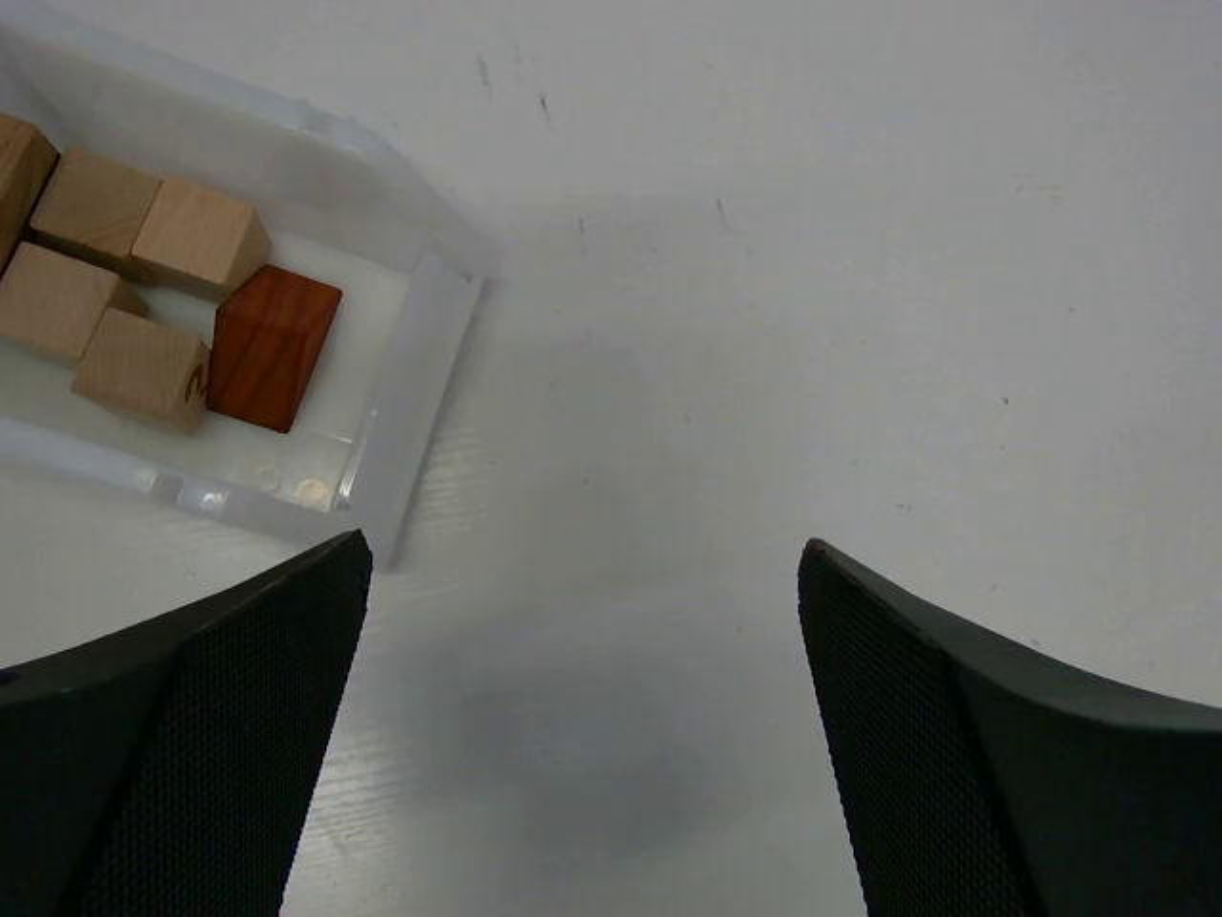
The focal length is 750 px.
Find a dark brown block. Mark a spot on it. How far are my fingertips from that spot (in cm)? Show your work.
Where the fingertips would meet: pixel (578, 552), depth ≈ 14.9 cm
Dark brown block: pixel (270, 333), depth ≈ 24.8 cm
Forward = object depth − fingertip depth = 24.8 − 14.9 = 9.9 cm
Right of the fingertips ≈ -10.7 cm
Down from the fingertips ≈ -6.1 cm
Distance = √(forward² + right² + down²) = √(9.9² + (-10.7)² + (-6.1)²) = 15.8 cm
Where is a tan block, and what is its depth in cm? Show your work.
Location: (142, 367)
Opposite edges: (132, 413), (162, 326)
Apparent span = √((162 − 132)² + (413 − 326)²) = 92 px
Physical span ≈ 2.9 cm
Depth = focal length × physical span ÷ apparent span = 750 × 2.9 ÷ 92 = 23.6 cm
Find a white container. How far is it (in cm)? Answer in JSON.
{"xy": [354, 220], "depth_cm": 26.4}
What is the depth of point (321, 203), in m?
0.257
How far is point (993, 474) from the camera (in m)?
0.343
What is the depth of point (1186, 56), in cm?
40.6
